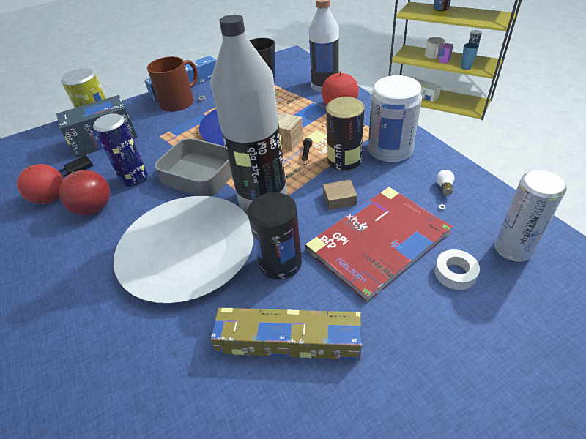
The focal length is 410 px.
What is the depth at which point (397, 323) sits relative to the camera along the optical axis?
21.52 inches

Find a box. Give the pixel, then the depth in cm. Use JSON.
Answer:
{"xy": [288, 333], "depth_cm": 50.6}

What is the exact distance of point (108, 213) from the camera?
0.744 m

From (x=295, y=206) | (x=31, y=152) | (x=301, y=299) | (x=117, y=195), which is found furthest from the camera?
(x=31, y=152)

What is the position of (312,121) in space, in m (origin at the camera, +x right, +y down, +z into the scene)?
(0.043, -0.215, 0.901)

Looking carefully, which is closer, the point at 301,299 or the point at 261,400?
the point at 261,400

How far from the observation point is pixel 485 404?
1.533ft

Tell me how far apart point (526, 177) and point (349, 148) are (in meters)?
0.295

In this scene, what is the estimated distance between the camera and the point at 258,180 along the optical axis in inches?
25.44

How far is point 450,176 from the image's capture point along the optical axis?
2.303 feet

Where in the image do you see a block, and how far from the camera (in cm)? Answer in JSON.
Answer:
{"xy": [290, 130], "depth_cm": 79.7}

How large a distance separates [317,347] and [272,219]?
0.557ft

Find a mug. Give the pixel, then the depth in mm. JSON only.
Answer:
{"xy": [172, 83], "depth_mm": 930}

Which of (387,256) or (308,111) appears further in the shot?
(308,111)

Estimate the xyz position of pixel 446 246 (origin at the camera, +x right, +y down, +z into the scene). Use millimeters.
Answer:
(236, 41, 631)

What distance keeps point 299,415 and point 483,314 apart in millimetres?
274

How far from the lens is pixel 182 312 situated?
58.5 centimetres

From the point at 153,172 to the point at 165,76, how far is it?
9.66 inches

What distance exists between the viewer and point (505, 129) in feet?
6.838

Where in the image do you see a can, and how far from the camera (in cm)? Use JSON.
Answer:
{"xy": [529, 214], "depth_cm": 53.3}

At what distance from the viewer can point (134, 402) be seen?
500 mm
